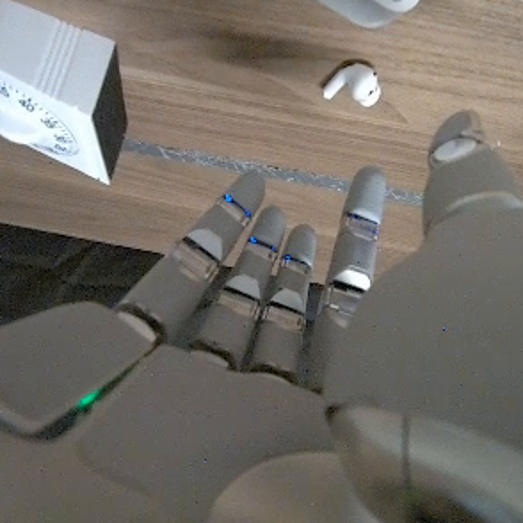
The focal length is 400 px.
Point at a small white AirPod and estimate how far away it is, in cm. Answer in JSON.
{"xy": [358, 77], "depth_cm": 20.1}
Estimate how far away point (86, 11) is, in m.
0.202
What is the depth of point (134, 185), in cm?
38.0
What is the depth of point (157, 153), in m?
0.318
